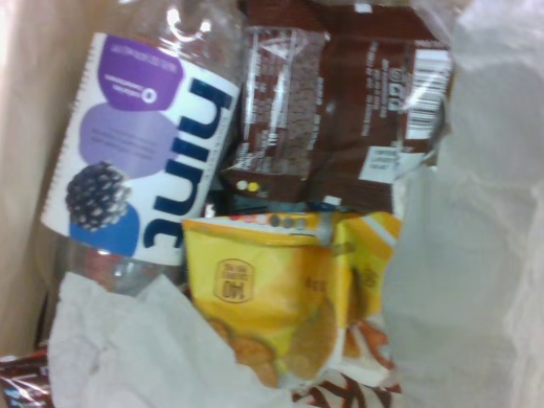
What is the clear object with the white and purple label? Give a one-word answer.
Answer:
Bottle
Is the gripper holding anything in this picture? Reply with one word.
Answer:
Nothing
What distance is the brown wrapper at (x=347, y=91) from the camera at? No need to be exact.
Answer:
Maybe 305 millimetres.
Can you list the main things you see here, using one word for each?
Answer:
Bottle, wrappers, paper
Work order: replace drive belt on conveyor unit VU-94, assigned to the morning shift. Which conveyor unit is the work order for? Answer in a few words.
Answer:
Unit VU-94
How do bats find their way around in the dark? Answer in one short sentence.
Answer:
Most bats make high-pitched calls and listen for the echoes.
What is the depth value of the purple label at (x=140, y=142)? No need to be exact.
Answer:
About 271 millimetres.
